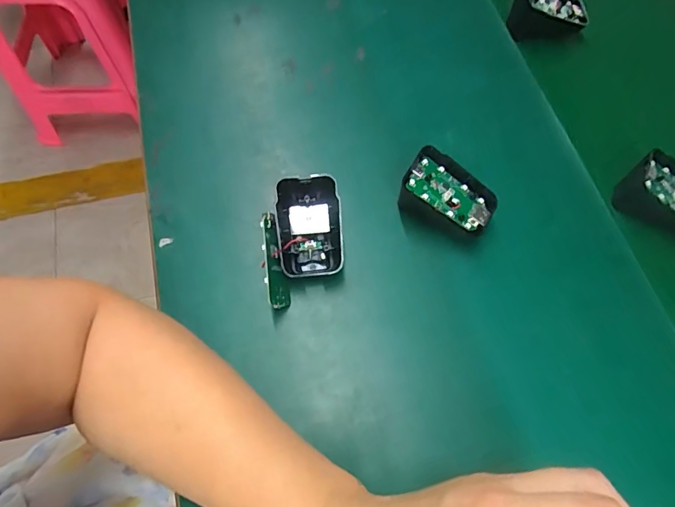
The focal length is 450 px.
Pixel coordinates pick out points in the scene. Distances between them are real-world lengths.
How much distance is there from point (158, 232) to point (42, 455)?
194mm

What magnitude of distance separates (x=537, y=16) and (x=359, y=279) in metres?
0.315

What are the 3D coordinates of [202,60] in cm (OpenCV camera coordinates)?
(-12.4, -17.7, 41.3)

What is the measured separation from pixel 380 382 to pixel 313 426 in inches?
2.01

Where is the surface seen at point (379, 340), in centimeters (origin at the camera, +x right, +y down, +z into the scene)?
(2.9, 5.9, 30.8)

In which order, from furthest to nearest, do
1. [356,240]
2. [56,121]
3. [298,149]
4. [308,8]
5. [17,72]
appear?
[56,121] > [17,72] > [308,8] > [298,149] > [356,240]

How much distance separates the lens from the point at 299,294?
321 mm

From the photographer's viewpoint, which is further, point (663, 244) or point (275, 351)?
point (663, 244)

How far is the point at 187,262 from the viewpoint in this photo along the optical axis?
1.099 feet

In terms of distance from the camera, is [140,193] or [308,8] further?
[140,193]

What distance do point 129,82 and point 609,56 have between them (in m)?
1.273

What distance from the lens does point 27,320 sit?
0.726 ft

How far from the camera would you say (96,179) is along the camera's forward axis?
121.4 cm

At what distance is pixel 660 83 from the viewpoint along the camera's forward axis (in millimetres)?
1228

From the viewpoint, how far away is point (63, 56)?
138.8 centimetres

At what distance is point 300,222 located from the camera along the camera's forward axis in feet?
1.060

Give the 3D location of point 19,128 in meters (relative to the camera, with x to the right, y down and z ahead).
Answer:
(-0.962, -0.377, 1.366)

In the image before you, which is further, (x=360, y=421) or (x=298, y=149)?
(x=298, y=149)

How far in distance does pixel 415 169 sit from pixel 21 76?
3.888 feet

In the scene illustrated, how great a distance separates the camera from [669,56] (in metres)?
1.178

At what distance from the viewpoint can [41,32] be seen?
131.1 cm

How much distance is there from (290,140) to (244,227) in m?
0.088

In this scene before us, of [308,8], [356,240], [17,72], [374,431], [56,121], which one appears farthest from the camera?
[56,121]
